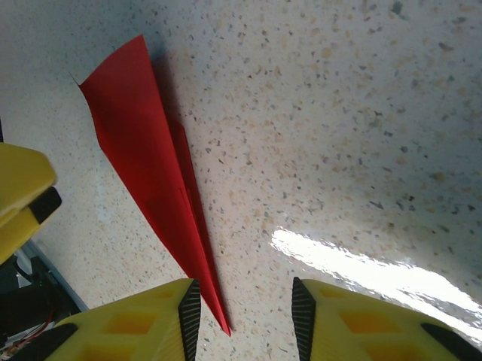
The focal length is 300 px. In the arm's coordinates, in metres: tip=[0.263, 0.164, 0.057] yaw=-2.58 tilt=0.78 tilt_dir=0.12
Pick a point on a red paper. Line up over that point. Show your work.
Red paper: pixel (144, 146)
Where the gripper would land: (323, 247)
Gap right in the image ≈ -0.122 m
Gap up in the image ≈ 0.043 m
Image right, in the arm's axes = (cos(yaw), sin(yaw)) = (cos(-2.58), sin(-2.58)) = (-0.846, -0.533)
Image up, in the arm's axes = (-sin(yaw), cos(yaw)) = (0.533, -0.846)
Move = gap right × image right + gap up × image up = -0.122 × (-0.846, -0.533) + 0.043 × (0.533, -0.846) = (0.126, 0.029) m
Target = tip + move = (0.263, 0.164) + (0.126, 0.029) = (0.389, 0.193) m
Length of the move = √(0.126² + 0.029²) = 0.129 m
Lined up to begin with (within 0.02 m)? 0.129 ≥ 0.02, so no
